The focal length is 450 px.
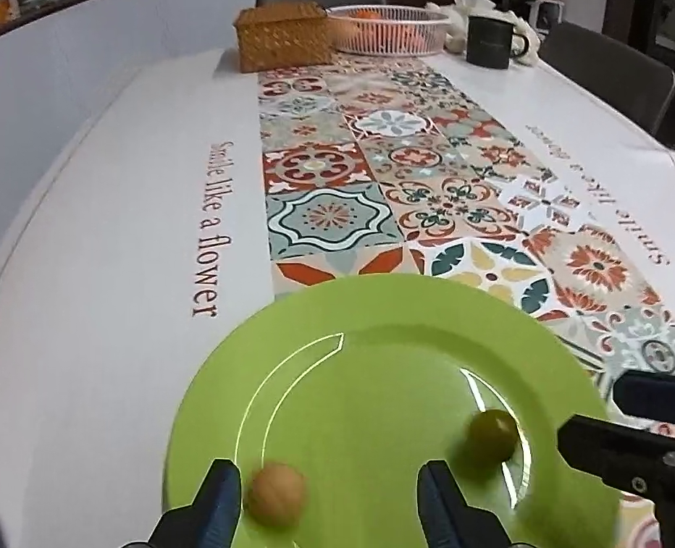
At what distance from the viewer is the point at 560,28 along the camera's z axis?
0.785 metres

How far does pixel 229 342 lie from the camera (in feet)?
0.768

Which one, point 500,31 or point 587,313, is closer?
point 587,313

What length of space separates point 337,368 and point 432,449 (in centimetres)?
6.8

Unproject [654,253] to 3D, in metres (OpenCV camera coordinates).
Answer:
(0.285, -0.033, 0.331)

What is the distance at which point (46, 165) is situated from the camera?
1.250 metres

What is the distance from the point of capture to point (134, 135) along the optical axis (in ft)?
1.797

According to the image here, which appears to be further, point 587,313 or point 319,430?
point 587,313

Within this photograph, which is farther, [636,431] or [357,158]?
[357,158]

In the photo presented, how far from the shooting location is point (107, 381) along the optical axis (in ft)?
0.800

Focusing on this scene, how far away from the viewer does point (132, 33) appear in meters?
1.481

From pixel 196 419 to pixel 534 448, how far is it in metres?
0.170

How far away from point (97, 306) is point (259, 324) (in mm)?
143

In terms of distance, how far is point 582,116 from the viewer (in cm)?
58.5

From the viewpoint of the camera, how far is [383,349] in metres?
0.246

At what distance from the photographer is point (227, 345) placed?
0.232 metres

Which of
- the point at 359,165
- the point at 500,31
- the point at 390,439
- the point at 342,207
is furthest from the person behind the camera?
the point at 500,31

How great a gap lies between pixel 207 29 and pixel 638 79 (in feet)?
5.037

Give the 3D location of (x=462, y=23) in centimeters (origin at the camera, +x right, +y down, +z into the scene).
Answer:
(25.1, -52.7, 79.0)

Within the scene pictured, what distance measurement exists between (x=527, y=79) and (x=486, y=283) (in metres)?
0.612

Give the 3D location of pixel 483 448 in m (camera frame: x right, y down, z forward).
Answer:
(0.069, 0.079, 0.188)

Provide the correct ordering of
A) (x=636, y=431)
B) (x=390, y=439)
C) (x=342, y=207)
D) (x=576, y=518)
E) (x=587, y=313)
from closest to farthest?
(x=636, y=431), (x=576, y=518), (x=390, y=439), (x=587, y=313), (x=342, y=207)

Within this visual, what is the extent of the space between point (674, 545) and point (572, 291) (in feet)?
0.842
